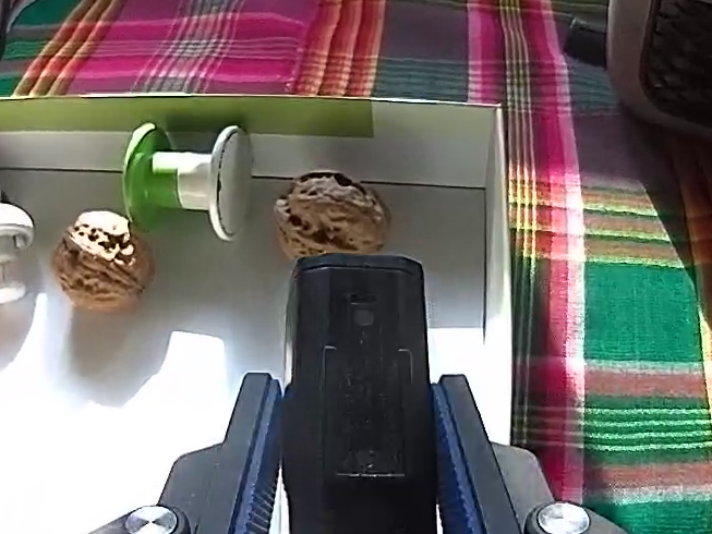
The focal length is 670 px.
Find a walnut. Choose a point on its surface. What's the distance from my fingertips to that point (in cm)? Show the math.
Where the fingertips would meet: pixel (353, 410), depth ~ 12.9 cm
Walnut: pixel (325, 215), depth ~ 17.9 cm
Ahead = object depth - fingertip depth = 17.9 - 12.9 = 5.0 cm
Right of the fingertips ~ -0.7 cm
Down from the fingertips ~ -3.9 cm
Total distance = sqrt(ahead**2 + right**2 + down**2) = sqrt(5.0**2 + (-0.7)**2 + (-3.9)**2) = 6.4 cm
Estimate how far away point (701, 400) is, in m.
0.16
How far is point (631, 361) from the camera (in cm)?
17.3
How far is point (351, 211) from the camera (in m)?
0.18
